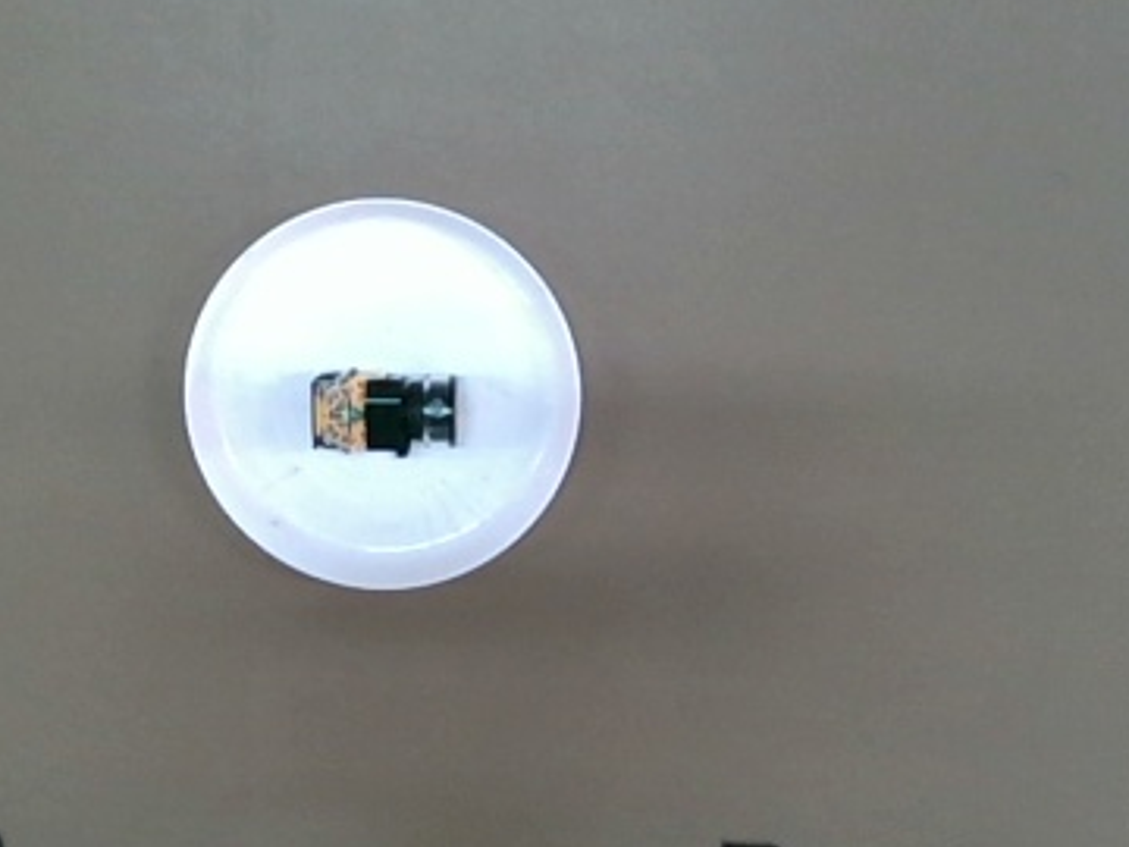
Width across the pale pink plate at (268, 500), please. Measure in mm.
The pale pink plate at (268, 500) has a width of 186 millimeters.
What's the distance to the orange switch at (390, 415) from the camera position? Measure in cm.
The orange switch at (390, 415) sits 56 centimeters from the camera.
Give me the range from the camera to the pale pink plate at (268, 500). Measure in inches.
The distance between the lens and the pale pink plate at (268, 500) is 23 inches.
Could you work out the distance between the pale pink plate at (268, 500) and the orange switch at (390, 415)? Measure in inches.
The Euclidean distance from the pale pink plate at (268, 500) to the orange switch at (390, 415) measures 3 inches.
